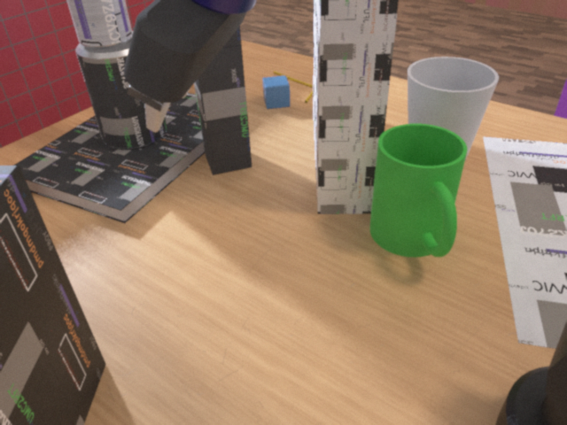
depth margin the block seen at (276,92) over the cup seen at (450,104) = 17.7cm.
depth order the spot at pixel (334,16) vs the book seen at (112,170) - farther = The book seen at (112,170).
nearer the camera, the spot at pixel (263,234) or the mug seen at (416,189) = The mug seen at (416,189).
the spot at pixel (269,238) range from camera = 45.0cm.
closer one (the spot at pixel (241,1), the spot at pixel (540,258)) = The spot at pixel (241,1).
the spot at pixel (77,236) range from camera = 46.1cm.
